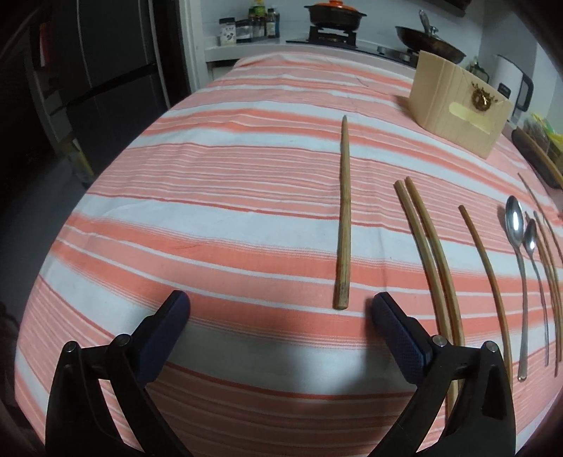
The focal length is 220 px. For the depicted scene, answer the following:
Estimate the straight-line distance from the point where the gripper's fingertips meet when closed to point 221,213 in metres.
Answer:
0.06

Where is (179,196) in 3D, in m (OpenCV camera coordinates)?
(-0.078, -0.028, 0.155)

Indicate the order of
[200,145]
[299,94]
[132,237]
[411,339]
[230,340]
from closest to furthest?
[411,339]
[230,340]
[132,237]
[200,145]
[299,94]

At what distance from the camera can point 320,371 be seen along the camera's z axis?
8.8 centimetres

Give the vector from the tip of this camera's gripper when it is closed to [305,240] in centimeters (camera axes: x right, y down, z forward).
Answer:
(1.6, -3.0, 0.1)

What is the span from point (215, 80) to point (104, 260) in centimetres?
42.8

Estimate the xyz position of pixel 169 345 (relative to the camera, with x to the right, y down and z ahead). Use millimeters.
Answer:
(-49, 50, 78)

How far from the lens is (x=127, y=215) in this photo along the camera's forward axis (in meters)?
0.14

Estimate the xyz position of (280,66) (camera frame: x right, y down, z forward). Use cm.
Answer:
(0.3, -41.6, 42.7)

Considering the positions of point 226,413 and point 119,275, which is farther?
point 119,275

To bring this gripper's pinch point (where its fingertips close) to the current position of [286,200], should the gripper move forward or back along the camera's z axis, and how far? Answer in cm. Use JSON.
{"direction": "forward", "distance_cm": 2.1}

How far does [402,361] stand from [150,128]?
35.1cm

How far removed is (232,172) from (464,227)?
209mm

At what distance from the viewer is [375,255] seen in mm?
126

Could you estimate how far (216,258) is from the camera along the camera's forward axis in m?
0.12

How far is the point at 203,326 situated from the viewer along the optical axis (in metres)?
0.10

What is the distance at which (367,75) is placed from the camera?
0.42m

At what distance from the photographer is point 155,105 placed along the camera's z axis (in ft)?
1.99

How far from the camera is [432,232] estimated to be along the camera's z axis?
0.13 meters

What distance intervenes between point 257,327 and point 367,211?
0.11 meters

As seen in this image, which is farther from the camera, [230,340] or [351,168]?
[351,168]

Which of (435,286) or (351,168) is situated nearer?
(435,286)

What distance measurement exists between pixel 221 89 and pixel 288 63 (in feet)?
0.84

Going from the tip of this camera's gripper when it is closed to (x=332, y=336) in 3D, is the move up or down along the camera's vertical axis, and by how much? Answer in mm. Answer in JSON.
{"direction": "down", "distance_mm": 18}

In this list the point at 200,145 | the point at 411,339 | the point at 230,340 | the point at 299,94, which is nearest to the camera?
the point at 411,339

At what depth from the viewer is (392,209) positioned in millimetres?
149

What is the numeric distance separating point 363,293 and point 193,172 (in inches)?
6.31
